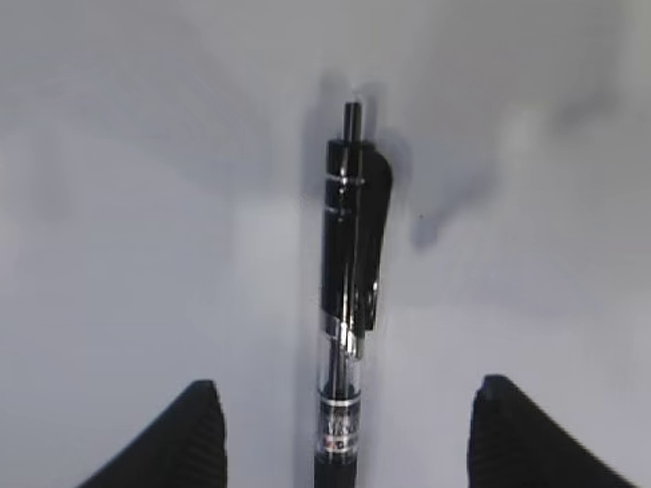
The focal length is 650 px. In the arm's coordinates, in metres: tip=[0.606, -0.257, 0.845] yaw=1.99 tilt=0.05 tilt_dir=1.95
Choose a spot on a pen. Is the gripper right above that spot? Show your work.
Pen: at (348, 367)
Where the gripper would land: (331, 290)
Gap right in the image ≈ 0.005 m
Gap up in the image ≈ -0.022 m
Image right, in the arm's axes = (cos(yaw), sin(yaw)) = (cos(1.99), sin(1.99)) = (-0.407, 0.913)
Image up, in the arm's axes = (-sin(yaw), cos(yaw)) = (-0.913, -0.407)
Move = gap right × image right + gap up × image up = 0.005 × (-0.407, 0.913) + (-0.022) × (-0.913, -0.407) = (0.018, 0.014) m
New position = tip + move = (0.606, -0.257) + (0.018, 0.014) = (0.624, -0.243) m
Length of the move = √(0.018² + 0.014²) = 0.023 m
Lined up (within 0.02 m)? 0.023 ≥ 0.02, so no
